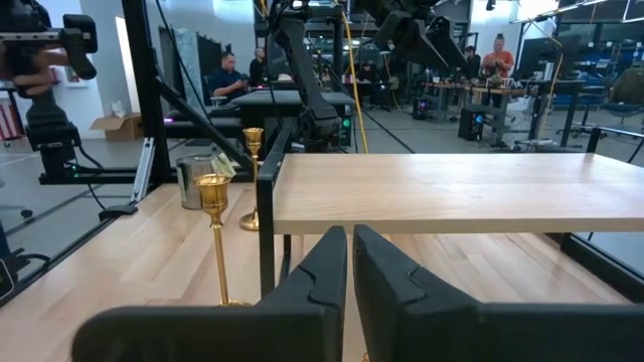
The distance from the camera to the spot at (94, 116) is 3131 mm.
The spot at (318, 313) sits 35 mm from the camera.
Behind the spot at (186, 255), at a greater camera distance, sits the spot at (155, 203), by 184 mm.
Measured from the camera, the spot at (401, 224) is 236 mm away.
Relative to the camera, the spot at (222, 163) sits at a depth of 633 mm.
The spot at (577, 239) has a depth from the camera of 460 mm.
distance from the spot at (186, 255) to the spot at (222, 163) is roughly 223 mm
